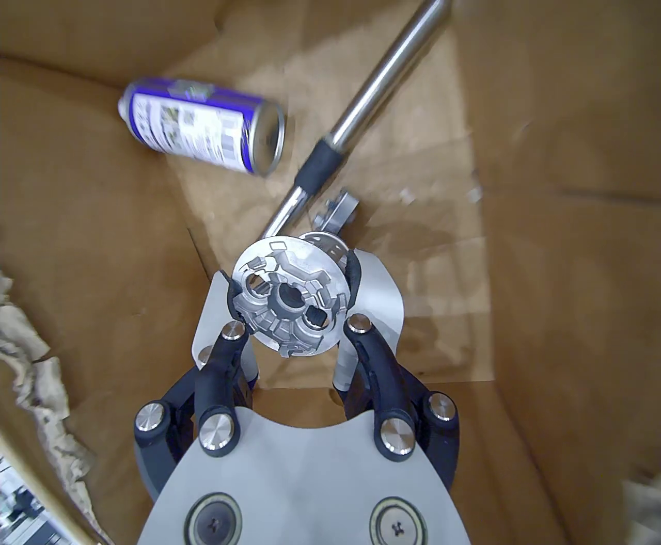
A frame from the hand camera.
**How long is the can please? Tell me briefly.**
Probably 0.111 meters.

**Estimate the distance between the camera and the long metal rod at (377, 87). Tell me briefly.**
Roughly 0.137 meters.

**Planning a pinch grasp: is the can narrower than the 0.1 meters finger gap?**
Yes

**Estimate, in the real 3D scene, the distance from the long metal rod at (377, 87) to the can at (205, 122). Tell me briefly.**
Straight line: 0.101 meters.

